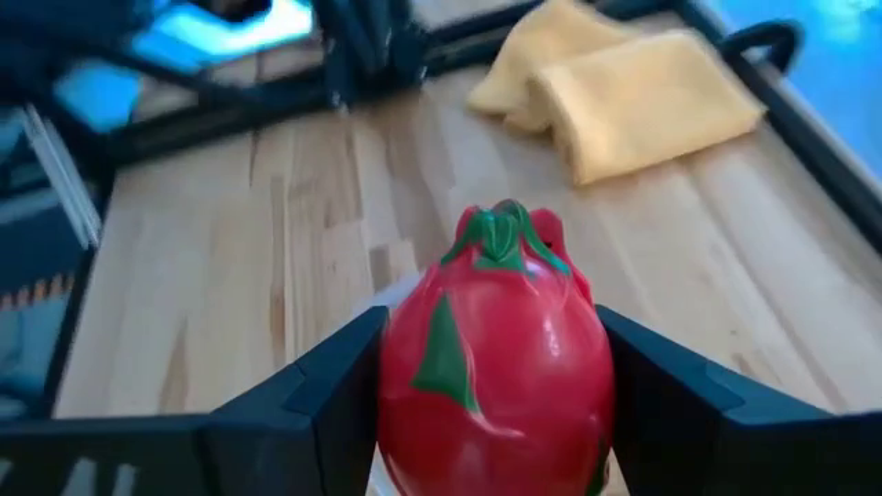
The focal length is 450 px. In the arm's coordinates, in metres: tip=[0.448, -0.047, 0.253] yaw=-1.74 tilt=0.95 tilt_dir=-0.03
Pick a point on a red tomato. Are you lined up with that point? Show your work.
Red tomato: at (498, 391)
Where the gripper would land if it went straight down: (492, 326)
Error right in the picture: about 0.003 m
Error up in the picture: about -0.024 m
Picture right, in the arm's axes = (cos(yaw), sin(yaw)) = (cos(-1.74), sin(-1.74)) = (-0.168, -0.986)
Picture up, in the arm's axes = (-sin(yaw), cos(yaw)) = (0.986, -0.168)
Move = error right * picture right + error up * picture up = 0.003 * (-0.168, -0.986) + (-0.024) * (0.986, -0.168) = (-0.024, 0.001) m
Goal = tip + move = (0.448, -0.047) + (-0.024, 0.001) = (0.424, -0.046) m
Length of the move = sqrt((-0.024)^2 + 0.001^2) = 0.024 m
Lined up (within 0.02 m)? 0.024 >= 0.02, so no
